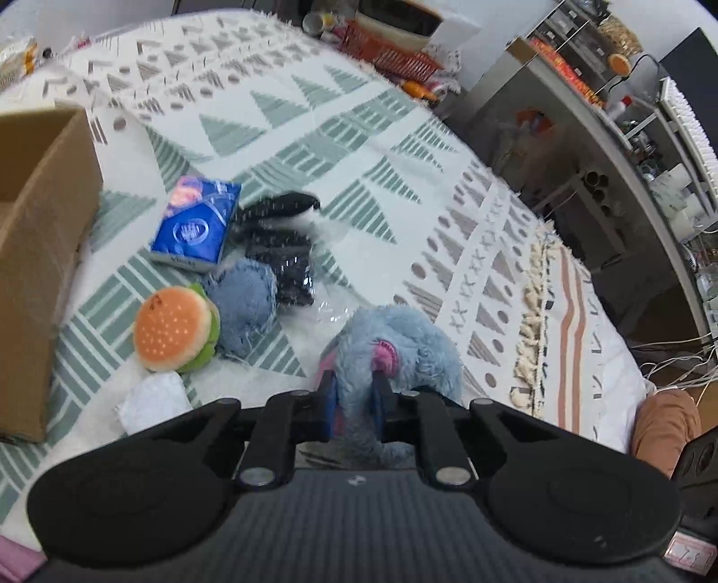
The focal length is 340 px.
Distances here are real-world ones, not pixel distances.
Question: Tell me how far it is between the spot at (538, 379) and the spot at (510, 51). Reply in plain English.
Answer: From the spot at (538, 379) to the spot at (510, 51) it is 0.487 m.

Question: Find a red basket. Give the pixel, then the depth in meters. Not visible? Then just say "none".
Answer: (395, 58), 0.496 m

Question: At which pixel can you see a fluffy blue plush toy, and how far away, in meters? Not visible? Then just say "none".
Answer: (404, 341), 0.150 m

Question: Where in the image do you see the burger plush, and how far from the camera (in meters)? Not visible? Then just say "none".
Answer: (173, 330), 0.166 m

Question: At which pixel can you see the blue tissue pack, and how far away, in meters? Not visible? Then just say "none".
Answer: (195, 224), 0.210 m

